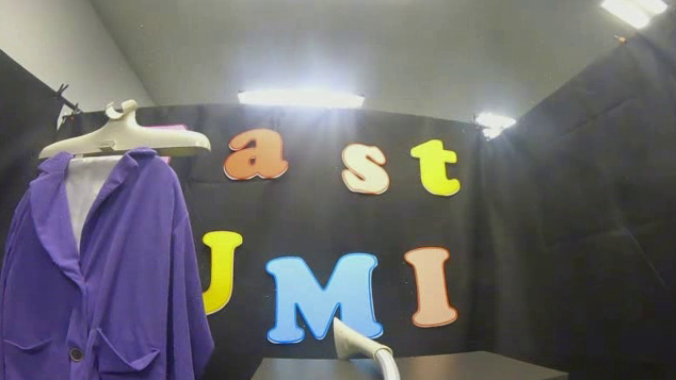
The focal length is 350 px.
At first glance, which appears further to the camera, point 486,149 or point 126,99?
point 126,99

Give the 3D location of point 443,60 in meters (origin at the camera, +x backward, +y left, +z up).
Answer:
(-2.839, -0.919, 1.368)

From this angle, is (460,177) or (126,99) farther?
(126,99)

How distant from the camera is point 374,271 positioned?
3.561ft

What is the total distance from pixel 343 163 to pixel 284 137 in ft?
0.85

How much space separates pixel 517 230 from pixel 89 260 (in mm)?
1197

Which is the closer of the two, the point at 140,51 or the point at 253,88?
the point at 140,51

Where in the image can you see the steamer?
(356, 344)

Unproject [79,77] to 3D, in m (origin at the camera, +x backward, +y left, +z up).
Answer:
(-1.955, 1.858, 1.098)

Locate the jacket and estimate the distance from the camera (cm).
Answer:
(99, 295), 39.6 cm

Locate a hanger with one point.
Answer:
(127, 138)

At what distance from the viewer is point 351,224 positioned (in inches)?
46.01

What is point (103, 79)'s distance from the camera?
2342mm

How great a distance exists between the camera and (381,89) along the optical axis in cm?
333.6

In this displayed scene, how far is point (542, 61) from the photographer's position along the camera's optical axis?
2.59 meters

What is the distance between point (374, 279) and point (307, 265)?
0.22 meters

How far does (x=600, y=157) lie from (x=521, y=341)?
686 mm

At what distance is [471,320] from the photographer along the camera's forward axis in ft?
3.42

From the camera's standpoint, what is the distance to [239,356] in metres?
0.89

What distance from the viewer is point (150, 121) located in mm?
1250
